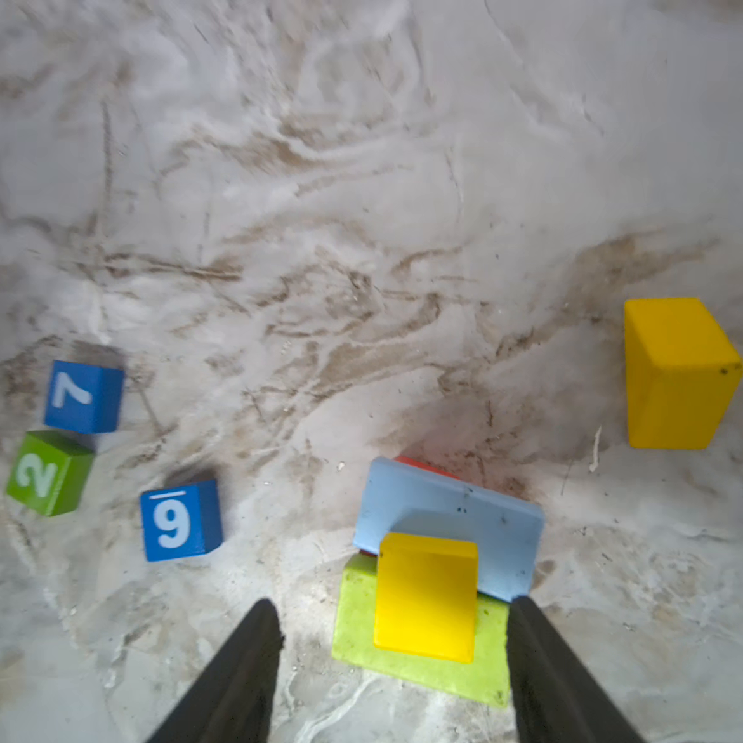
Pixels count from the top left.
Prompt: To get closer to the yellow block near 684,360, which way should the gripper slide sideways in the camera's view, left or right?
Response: right

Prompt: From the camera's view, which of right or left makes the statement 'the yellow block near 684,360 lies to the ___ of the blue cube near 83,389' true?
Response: right

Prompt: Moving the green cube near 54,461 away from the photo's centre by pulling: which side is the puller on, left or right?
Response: left

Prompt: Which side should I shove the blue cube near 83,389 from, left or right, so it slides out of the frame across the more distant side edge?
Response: left

